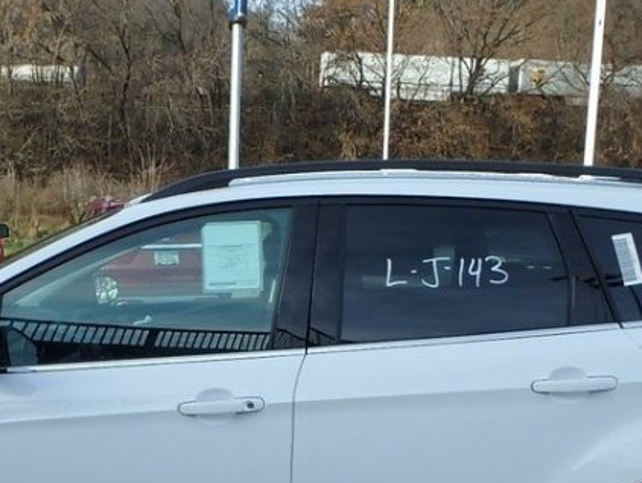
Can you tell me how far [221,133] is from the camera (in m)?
37.9

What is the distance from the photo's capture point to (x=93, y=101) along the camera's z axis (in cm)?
3612

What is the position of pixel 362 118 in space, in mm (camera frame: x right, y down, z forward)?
(1573, -4809, 40351)

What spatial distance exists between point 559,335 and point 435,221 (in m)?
0.55

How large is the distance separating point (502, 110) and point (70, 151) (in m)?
17.9

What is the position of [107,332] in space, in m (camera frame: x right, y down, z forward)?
(-0.71, 0.30, 3.21)

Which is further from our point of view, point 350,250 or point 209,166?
point 209,166

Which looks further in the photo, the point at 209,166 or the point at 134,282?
the point at 209,166

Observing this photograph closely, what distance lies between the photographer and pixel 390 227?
337 centimetres

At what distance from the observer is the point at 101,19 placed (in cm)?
3713

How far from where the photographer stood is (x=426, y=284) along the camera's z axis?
10.9ft

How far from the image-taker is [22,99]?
113 ft

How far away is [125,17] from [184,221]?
35816 mm

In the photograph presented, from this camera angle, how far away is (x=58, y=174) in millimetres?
33262

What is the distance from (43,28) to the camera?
116 feet

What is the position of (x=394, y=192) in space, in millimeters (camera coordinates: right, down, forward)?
(243, -159, 3427)

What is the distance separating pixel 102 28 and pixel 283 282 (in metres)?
35.6

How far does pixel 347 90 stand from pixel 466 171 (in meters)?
36.8

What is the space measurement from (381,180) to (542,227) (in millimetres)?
565

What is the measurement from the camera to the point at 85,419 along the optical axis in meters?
3.01

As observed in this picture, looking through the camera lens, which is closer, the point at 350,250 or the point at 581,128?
the point at 350,250
